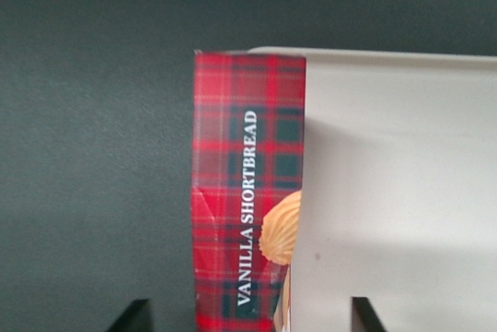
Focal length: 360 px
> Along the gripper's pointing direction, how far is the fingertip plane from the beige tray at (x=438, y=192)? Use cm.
Roughly 6.8cm
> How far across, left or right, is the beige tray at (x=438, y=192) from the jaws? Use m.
Right 0.116m
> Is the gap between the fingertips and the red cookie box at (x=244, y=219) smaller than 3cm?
No
